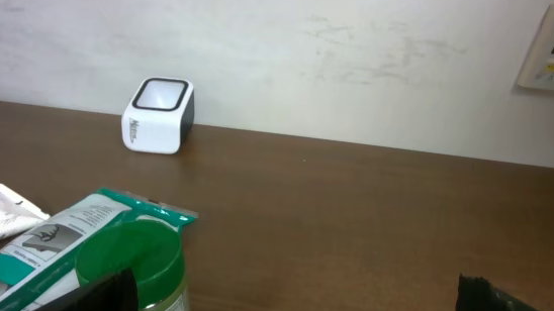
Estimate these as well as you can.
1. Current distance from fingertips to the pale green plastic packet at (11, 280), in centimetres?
28.9 cm away.
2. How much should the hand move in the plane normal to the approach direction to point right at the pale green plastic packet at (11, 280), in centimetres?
It's 22.7 cm left and 11.9 cm down in the gripper's frame.
